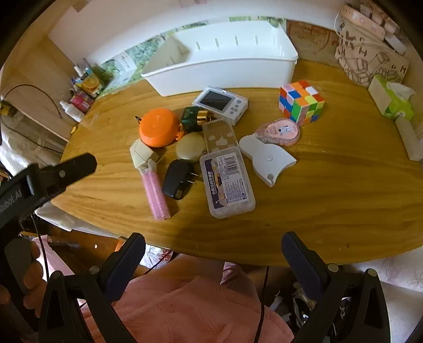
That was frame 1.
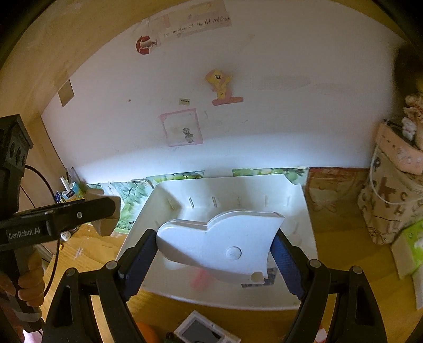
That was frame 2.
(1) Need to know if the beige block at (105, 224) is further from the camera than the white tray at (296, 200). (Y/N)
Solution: N.
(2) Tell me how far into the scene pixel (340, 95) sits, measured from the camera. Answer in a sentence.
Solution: From the viewpoint of this photo, pixel (340, 95) is 177 mm away.
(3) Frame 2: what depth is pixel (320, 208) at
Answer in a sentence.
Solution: From the lens, pixel (320, 208) is about 312 mm away.
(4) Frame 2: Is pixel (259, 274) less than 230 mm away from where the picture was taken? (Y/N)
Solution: Y.
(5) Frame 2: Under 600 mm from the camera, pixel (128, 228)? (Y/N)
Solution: Y.
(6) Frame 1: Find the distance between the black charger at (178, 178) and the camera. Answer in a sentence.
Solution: Measured from the camera, the black charger at (178, 178) is 227 mm away.
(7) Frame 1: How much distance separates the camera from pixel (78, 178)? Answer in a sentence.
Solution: Pixel (78, 178) is at a depth of 102 mm.
